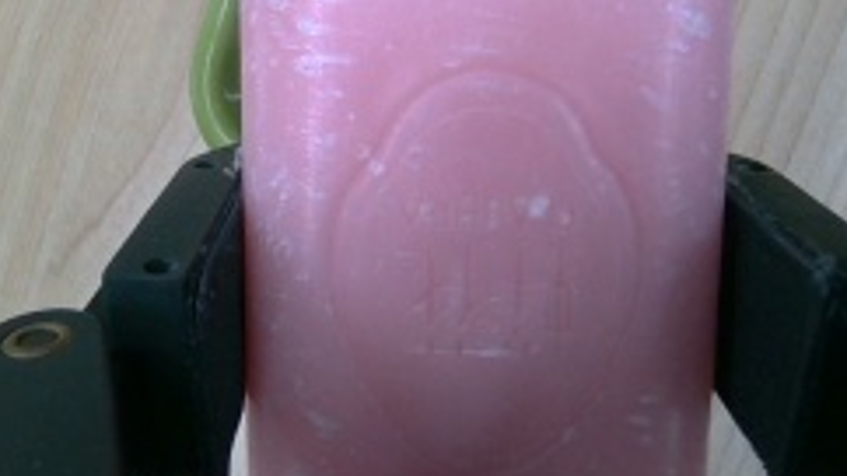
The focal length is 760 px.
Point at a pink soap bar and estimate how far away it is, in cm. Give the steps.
Position in the image: (488, 43)
Opposite edges: (250, 250), (719, 250)
Apparent size = 719 − 250 = 469 px
True size ≈ 4.6 cm
Distance from the camera = focal length × true size / apparent size = 760 × 4.6 / 469 = 7.5 cm
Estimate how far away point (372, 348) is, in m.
0.072
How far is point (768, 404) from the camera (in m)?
0.071
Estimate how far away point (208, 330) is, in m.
0.069
